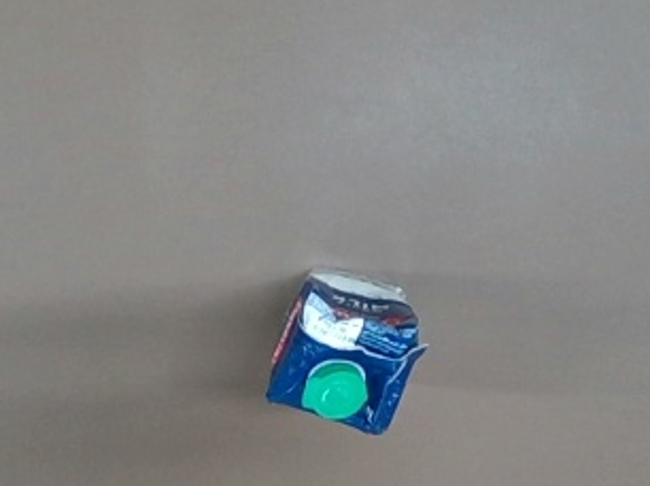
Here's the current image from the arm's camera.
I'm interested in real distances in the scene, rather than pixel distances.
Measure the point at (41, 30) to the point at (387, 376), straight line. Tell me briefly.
Around 38.9 centimetres, point to point.
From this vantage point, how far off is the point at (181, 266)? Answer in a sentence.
It's 63.7 centimetres away.
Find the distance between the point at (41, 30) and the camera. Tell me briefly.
62.5 centimetres, roughly.
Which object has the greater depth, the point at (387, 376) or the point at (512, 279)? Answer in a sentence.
The point at (512, 279) is the more distant one.
